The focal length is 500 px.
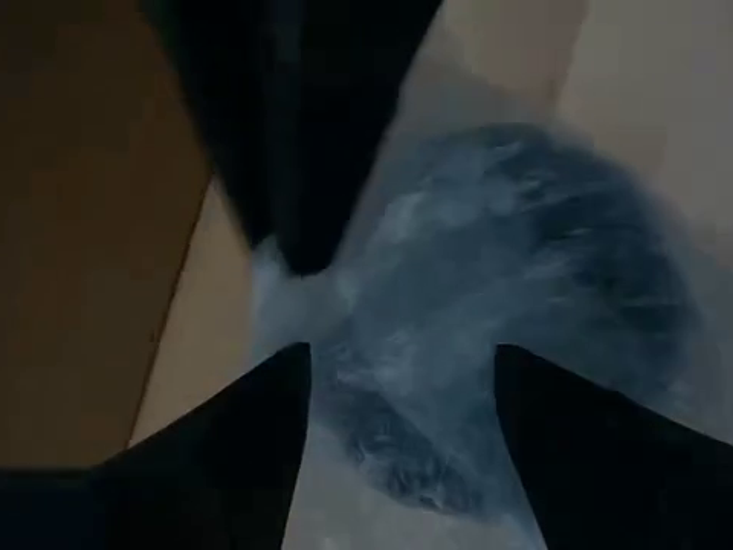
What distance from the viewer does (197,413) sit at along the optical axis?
71 mm

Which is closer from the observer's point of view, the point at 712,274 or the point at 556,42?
the point at 712,274

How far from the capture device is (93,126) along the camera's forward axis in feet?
0.787

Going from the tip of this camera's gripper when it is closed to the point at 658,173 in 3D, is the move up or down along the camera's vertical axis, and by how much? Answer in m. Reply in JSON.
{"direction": "up", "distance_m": 0.056}

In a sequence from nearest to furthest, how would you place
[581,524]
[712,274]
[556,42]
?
[581,524]
[712,274]
[556,42]

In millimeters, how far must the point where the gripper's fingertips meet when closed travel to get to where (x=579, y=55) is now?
159

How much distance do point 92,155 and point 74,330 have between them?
9.1 cm

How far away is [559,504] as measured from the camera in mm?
80

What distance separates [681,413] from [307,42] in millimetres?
164

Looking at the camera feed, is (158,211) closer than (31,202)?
No

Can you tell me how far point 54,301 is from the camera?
239mm

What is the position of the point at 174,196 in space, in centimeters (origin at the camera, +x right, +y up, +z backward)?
(-11.3, 4.6, -28.8)

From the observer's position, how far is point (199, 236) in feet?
0.965

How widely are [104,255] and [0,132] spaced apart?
0.074 metres

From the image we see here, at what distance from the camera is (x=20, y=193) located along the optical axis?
8.55 inches

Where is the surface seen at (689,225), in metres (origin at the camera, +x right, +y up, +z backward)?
(0.110, 0.017, -0.169)

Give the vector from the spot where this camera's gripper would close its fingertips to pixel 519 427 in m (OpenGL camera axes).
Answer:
(0.022, -0.008, 0.017)

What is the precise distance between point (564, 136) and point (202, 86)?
6.30 inches

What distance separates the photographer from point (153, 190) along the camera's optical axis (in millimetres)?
276

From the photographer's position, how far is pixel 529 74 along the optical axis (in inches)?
8.17

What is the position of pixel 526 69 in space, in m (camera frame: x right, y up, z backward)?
(0.067, 0.086, -0.209)

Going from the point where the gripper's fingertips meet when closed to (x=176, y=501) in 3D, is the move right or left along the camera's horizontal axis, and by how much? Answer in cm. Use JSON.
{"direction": "left", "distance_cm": 2.5}

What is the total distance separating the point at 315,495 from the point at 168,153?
0.201 m

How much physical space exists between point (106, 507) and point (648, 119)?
0.204 metres

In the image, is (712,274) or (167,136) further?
(167,136)

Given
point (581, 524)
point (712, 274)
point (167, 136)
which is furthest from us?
point (167, 136)

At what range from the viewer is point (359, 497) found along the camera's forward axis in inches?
8.36
